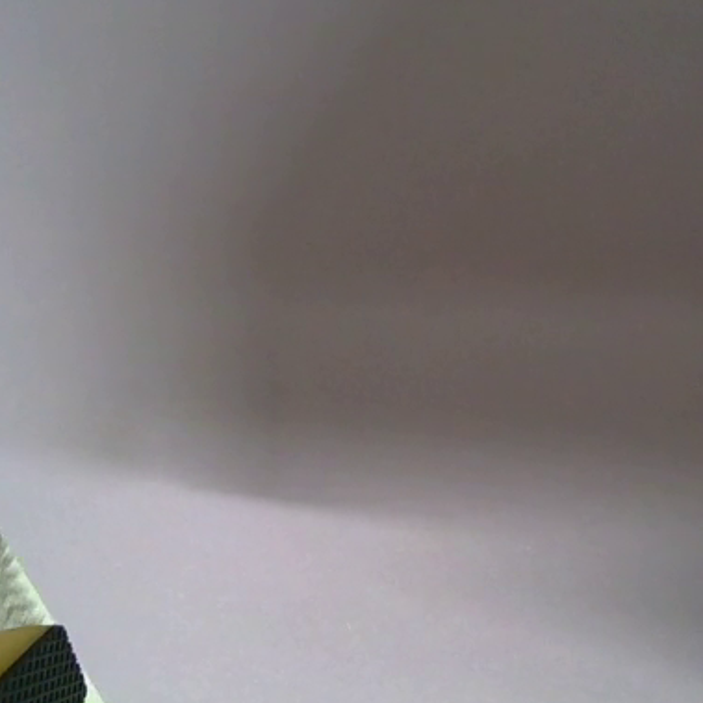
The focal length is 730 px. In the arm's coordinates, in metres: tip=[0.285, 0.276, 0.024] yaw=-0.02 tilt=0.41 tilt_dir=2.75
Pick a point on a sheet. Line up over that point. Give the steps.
Sheet: pixel (414, 360)
Going straight down, the gripper lands at: (442, 598)
Gap right in the picture ~ -0.004 m
Gap up in the picture ~ 0.036 m
Picture right, in the arm's axes = (cos(yaw), sin(yaw)) = (cos(-0.02), sin(-0.02)) = (1.000, -0.020)
Picture up, in the arm's axes = (-sin(yaw), cos(yaw)) = (0.020, 1.000)
Move = gap right * picture right + gap up * picture up = -0.004 * (1.000, -0.020) + 0.036 * (0.020, 1.000) = (-0.003, 0.036) m
Target = tip + move = (0.285, 0.276) + (-0.003, 0.036) = (0.282, 0.312) m
Length of the move = sqrt((-0.003)**2 + 0.036**2) = 0.036 m
Lined up before the move (within 0.02 m)? 0.036 >= 0.02, so no
